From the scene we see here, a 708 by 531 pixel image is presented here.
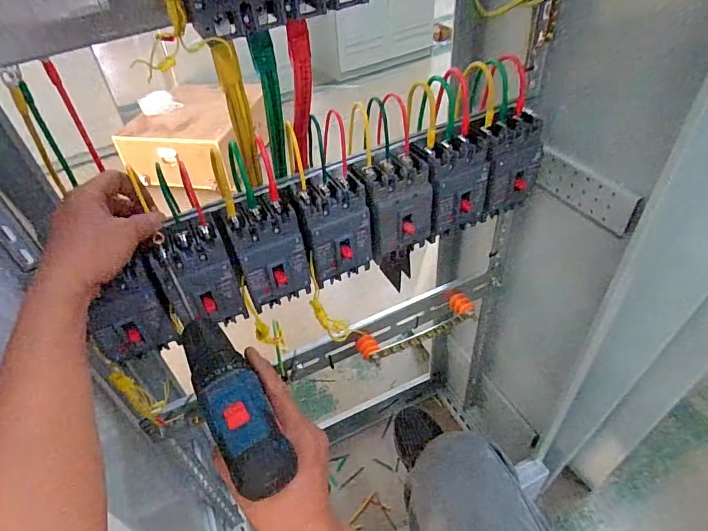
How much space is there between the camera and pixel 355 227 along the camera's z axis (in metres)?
0.517

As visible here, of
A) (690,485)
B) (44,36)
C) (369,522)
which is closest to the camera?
(44,36)

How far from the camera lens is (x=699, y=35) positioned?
0.436 meters

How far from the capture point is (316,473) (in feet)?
1.149

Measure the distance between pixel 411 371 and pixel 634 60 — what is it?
1.034 meters

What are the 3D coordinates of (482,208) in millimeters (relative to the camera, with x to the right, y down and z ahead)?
(170, -76, 601)

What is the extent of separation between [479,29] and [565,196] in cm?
29.3

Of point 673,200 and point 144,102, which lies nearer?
point 673,200

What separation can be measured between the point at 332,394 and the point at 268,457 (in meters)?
1.078

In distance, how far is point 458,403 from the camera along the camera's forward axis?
4.149 ft

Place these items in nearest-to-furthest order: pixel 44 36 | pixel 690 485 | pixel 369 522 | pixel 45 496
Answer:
pixel 45 496 < pixel 44 36 < pixel 369 522 < pixel 690 485

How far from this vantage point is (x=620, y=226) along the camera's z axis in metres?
0.590

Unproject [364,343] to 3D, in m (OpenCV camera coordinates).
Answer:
(0.017, 0.134, 0.754)

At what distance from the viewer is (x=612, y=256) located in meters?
0.625

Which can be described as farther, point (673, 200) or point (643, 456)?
point (643, 456)

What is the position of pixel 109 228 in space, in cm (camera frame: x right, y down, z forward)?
(-21.3, -3.2, 36.9)

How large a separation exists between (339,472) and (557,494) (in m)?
0.535

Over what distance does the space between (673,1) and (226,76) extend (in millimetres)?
445

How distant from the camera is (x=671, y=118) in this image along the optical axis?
0.479 meters

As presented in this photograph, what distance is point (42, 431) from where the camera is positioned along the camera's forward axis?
25.7 cm

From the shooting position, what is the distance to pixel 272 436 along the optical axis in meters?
0.310

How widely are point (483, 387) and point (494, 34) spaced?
76.4cm

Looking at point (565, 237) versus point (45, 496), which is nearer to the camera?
point (45, 496)
